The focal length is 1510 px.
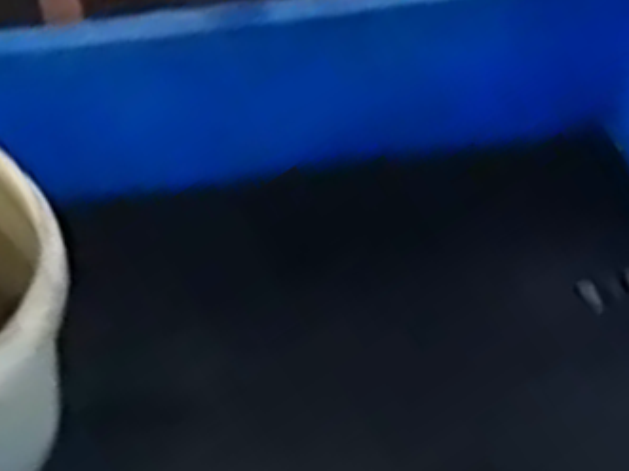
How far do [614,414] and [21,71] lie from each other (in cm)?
34.4

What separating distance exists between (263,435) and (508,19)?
0.241m

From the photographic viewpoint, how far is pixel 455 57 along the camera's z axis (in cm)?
78.5

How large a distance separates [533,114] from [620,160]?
0.054m

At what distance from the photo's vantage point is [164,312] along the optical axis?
741 mm

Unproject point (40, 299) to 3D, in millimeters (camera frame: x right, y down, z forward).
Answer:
(-119, 28, 651)

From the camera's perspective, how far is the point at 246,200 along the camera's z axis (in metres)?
0.731

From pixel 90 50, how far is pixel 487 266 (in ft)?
0.751

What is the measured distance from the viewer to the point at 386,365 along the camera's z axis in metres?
0.735

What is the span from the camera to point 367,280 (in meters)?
0.744

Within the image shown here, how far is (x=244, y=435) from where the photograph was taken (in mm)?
741

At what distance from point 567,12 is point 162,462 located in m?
0.303

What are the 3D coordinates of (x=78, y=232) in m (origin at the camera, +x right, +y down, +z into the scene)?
(-0.116, -0.001, 0.736)

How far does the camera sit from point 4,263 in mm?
744

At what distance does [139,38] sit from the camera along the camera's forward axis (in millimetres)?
749

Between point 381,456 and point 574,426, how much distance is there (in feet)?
0.329

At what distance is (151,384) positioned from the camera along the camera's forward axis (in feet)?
2.443

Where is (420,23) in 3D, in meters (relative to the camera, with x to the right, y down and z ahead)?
(0.053, -0.106, 0.766)
